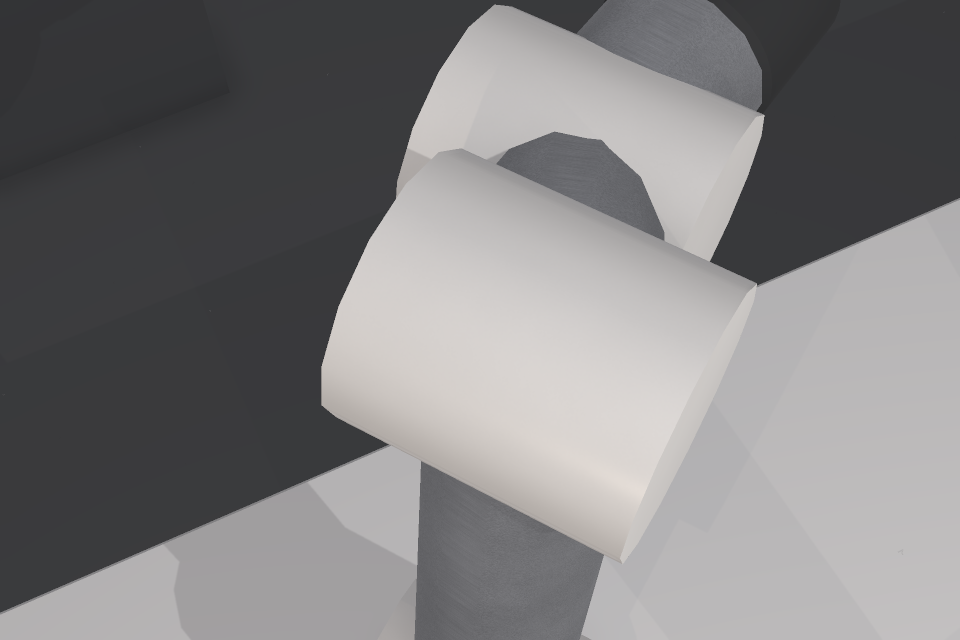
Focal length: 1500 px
depth to the spot at pixel [722, 415]: 92.9 cm
the spot at pixel [777, 121]/the spot at pixel [827, 521] farther from lens: the spot at pixel [777, 121]
depth of the spot at pixel [439, 394]: 42.1 cm
range to the spot at pixel [252, 375]: 168.8 cm
straight-line distance the spot at pixel [484, 79] to the spot at pixel [448, 551]: 16.1 cm
camera-to-spot at pixel [484, 79] distance: 50.1 cm
